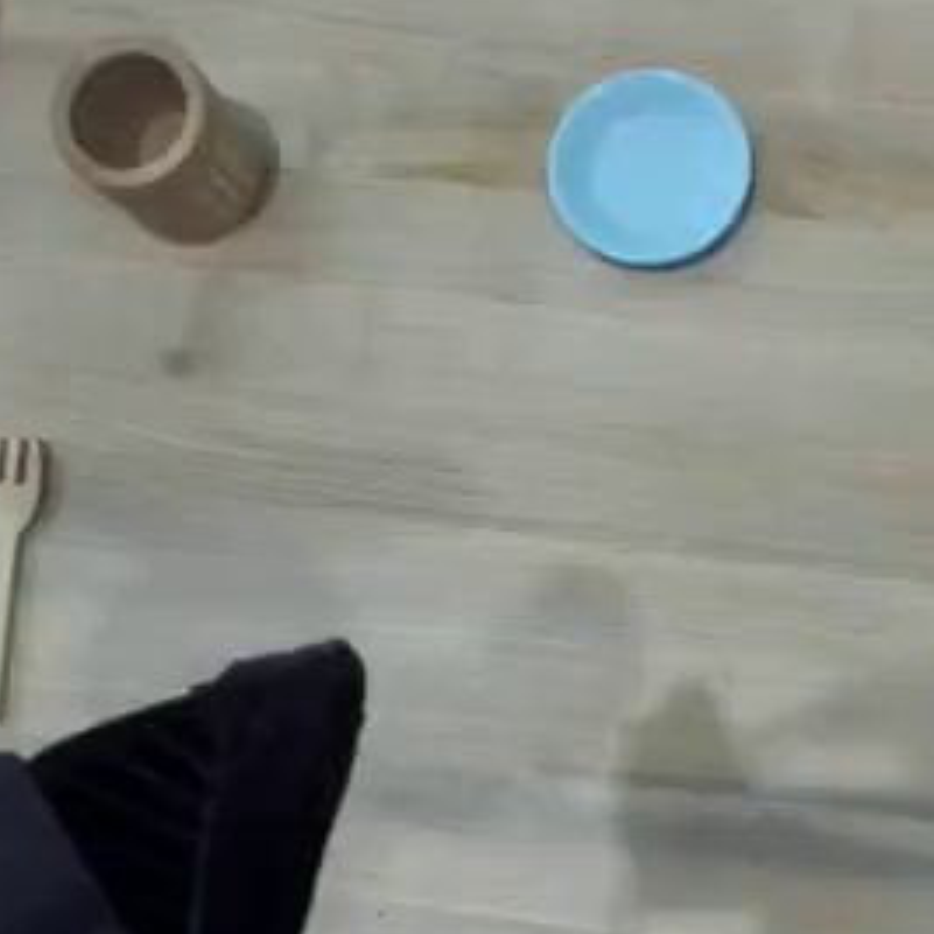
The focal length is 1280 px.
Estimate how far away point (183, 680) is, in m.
0.50
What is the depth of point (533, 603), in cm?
49.2
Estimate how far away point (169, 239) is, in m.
0.51
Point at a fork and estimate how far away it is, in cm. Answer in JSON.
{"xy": [1, 575], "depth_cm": 50.6}
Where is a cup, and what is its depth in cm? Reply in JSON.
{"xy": [159, 131], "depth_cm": 49.6}
